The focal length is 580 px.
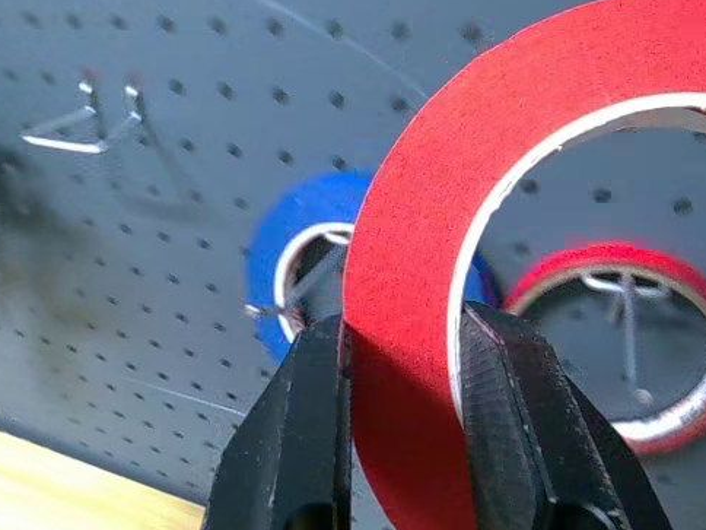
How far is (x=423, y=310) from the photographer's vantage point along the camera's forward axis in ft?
0.30

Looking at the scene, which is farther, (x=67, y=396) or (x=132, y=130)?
(x=67, y=396)

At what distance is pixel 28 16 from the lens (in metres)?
0.26

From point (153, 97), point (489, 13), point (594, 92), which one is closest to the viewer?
point (594, 92)

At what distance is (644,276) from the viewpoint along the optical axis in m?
0.20

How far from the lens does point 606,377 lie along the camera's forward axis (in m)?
0.22

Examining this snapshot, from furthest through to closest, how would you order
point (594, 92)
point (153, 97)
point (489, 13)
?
point (153, 97), point (489, 13), point (594, 92)

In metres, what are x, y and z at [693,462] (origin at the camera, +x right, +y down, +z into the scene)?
(0.142, 0.082, 0.236)

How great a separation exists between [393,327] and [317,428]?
30 millimetres

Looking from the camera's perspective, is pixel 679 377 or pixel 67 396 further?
pixel 67 396

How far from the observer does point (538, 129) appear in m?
0.09

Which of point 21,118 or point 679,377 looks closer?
point 679,377

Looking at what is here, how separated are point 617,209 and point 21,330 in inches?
14.88

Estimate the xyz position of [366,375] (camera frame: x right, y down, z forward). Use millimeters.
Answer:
(2, 18, 92)

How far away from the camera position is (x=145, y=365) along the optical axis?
0.35 metres

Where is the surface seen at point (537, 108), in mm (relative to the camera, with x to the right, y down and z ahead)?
(29, -25, 93)

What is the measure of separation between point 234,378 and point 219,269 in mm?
73

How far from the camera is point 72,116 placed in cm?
27.7

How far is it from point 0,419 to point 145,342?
0.22 metres

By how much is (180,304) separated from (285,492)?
26.7 cm

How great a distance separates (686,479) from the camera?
0.791ft

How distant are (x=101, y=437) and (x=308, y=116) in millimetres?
313

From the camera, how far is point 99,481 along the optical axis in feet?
1.34
